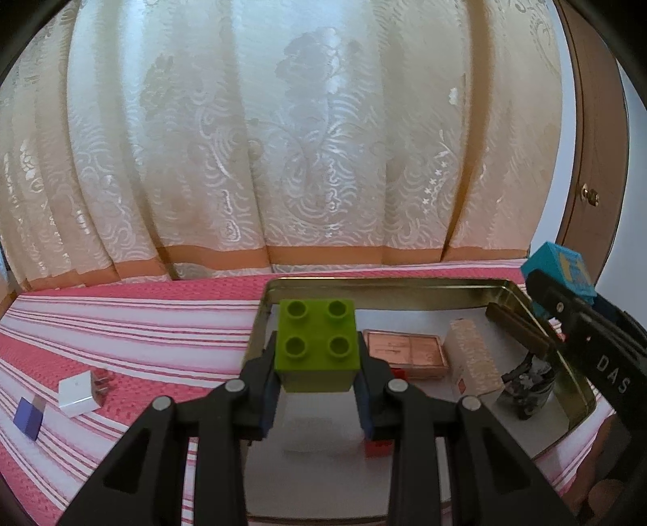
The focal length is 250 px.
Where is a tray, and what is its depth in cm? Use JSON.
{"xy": [387, 294], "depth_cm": 24.5}
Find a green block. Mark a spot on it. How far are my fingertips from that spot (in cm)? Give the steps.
Where the fingertips would meet: at (315, 341), depth ≈ 13.1 cm
Green block: at (318, 353), depth ≈ 8.6 cm
Ahead = object depth − fingertip depth = 8.6 − 13.1 = -4.5 cm
Right of the fingertips ≈ 0.1 cm
Down from the fingertips ≈ -0.7 cm
Distance = √(ahead² + right² + down²) = √((-4.5)² + 0.1² + (-0.7)²) = 4.6 cm
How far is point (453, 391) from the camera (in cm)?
16.6
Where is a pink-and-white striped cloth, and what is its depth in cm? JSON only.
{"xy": [174, 338], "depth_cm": 22.4}
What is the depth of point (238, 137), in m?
0.22
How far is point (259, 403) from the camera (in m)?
0.07
